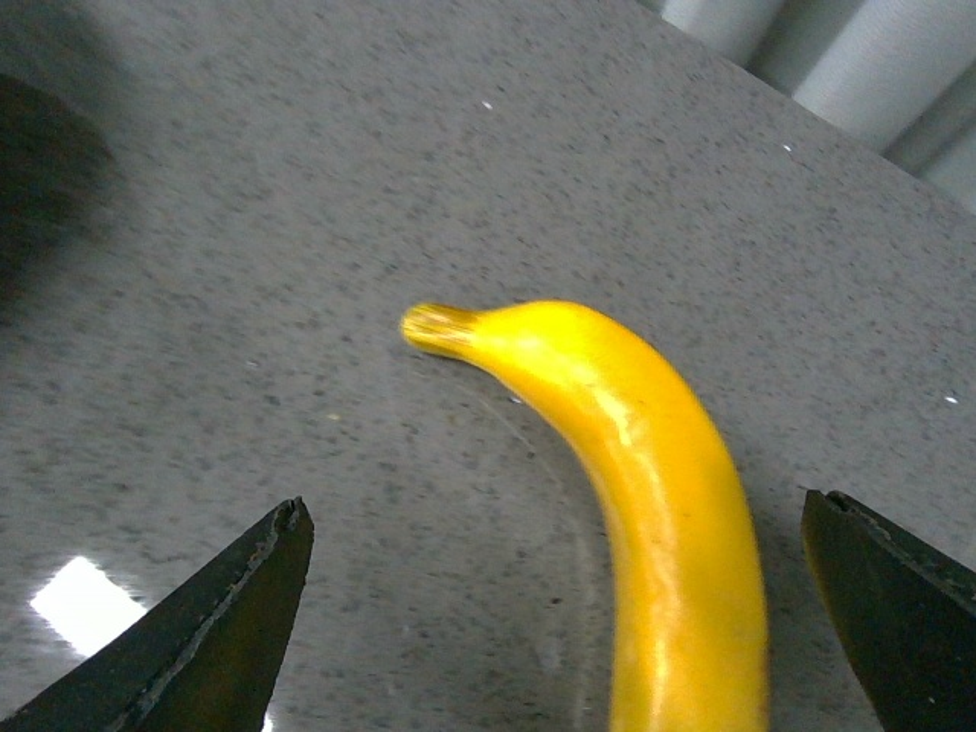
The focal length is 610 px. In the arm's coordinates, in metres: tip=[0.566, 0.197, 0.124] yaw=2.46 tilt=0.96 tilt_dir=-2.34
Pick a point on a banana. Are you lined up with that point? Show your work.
Banana: pixel (658, 487)
Where the gripper would land if lowered vertically: (477, 571)
Offset right in the picture ~ 0.043 m
Offset up in the picture ~ 0.018 m
Picture right, in the arm's axes = (cos(yaw), sin(yaw)) = (cos(2.46), sin(2.46)) = (-0.777, 0.630)
Picture up, in the arm's axes = (-sin(yaw), cos(yaw)) = (-0.630, -0.777)
Move = offset right * picture right + offset up * picture up = 0.043 * (-0.777, 0.630) + 0.018 * (-0.630, -0.777) = (-0.045, 0.013) m
New position = tip + move = (0.566, 0.197) + (-0.045, 0.013) = (0.521, 0.210) m
Distance to move = sqrt((-0.045)**2 + 0.013**2) = 0.047 m
Lined up (within 0.02 m)? 0.047 >= 0.02, so no
